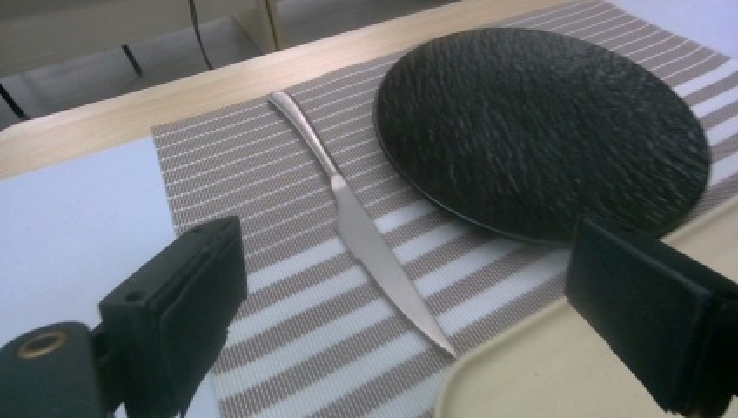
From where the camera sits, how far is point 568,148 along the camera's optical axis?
0.811ft

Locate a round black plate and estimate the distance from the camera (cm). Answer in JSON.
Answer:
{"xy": [538, 122], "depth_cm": 26.3}

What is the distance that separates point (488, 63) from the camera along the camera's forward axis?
11.64 inches

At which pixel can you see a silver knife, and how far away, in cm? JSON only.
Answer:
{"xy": [348, 209], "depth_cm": 23.0}

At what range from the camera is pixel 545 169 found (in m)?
0.236

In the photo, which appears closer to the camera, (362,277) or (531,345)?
(531,345)

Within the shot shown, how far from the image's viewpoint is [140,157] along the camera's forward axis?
26.0 centimetres

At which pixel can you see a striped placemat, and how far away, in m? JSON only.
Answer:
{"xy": [242, 175], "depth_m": 0.250}

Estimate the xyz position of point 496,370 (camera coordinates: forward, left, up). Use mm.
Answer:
(172, -58, -74)

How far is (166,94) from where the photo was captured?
33.5 cm

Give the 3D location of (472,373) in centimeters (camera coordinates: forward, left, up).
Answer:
(16.9, -4.6, -7.4)

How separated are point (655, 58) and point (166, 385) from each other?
0.411 meters

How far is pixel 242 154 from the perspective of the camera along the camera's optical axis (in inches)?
10.29

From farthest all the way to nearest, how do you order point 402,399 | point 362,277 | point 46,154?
1. point 46,154
2. point 362,277
3. point 402,399

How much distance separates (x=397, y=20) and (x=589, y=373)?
1.202 feet

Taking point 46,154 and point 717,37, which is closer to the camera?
point 46,154

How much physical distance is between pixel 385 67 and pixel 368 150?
0.099 m

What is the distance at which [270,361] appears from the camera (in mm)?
179

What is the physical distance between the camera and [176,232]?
22.3cm

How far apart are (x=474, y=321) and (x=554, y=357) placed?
1.53 inches
